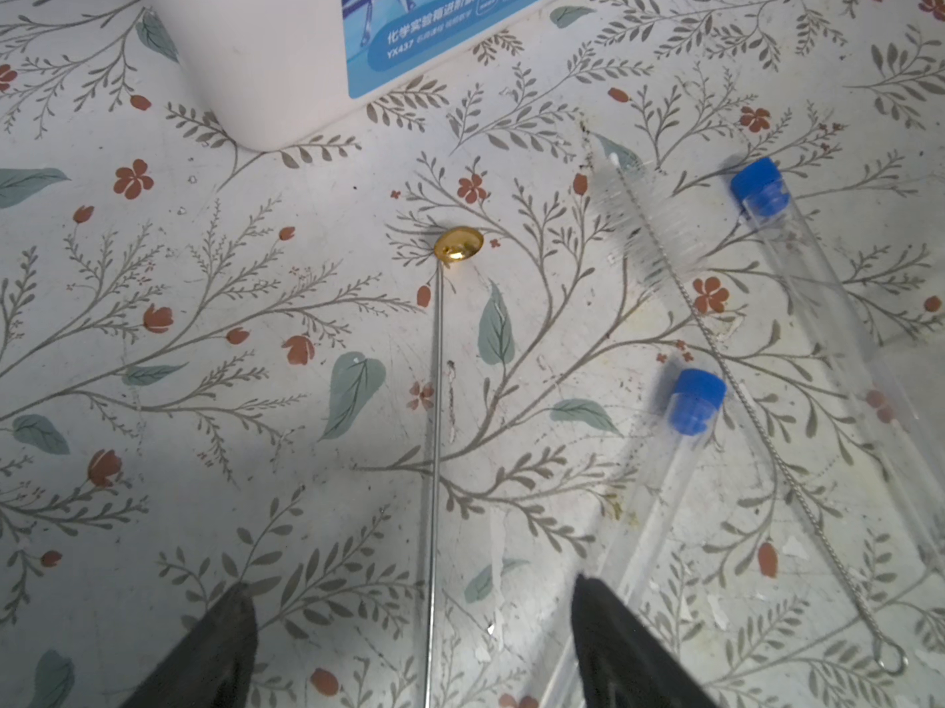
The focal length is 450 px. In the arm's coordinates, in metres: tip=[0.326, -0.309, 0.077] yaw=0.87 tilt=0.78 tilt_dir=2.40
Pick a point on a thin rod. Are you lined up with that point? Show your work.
Thin rod: at (436, 449)
Where the gripper would land if lowered straight down: (404, 568)
Offset right in the picture: about 0.012 m
Offset up in the picture: about 0.037 m
Picture right, in the arm's axes = (cos(yaw), sin(yaw)) = (cos(0.87), sin(0.87)) = (0.645, 0.764)
Picture up, in the arm's axes = (-sin(yaw), cos(yaw)) = (-0.764, 0.645)
Move = offset right * picture right + offset up * picture up = 0.012 * (0.645, 0.764) + 0.037 * (-0.764, 0.645) = (-0.021, 0.033) m
Goal = tip + move = (0.326, -0.309) + (-0.021, 0.033) = (0.305, -0.276) m
Length of the move = sqrt((-0.021)^2 + 0.033^2) = 0.039 m
Lined up (within 0.02 m)? 0.039 >= 0.02, so no
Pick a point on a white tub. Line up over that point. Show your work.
White tub: at (251, 40)
Where the gripper would land if lowered straight down: (404, 568)
Offset right in the picture: about -0.047 m
Offset up in the picture: about 0.145 m
Picture right, in the arm's axes = (cos(yaw), sin(yaw)) = (cos(0.87), sin(0.87)) = (0.645, 0.764)
Picture up, in the arm's axes = (-sin(yaw), cos(yaw)) = (-0.764, 0.645)
Move = offset right * picture right + offset up * picture up = -0.047 * (0.645, 0.764) + 0.145 * (-0.764, 0.645) = (-0.141, 0.058) m
Goal = tip + move = (0.326, -0.309) + (-0.141, 0.058) = (0.185, -0.251) m
Length of the move = sqrt((-0.141)^2 + 0.058^2) = 0.152 m
Lined up to begin with (within 0.02 m)? 0.152 >= 0.02, so no
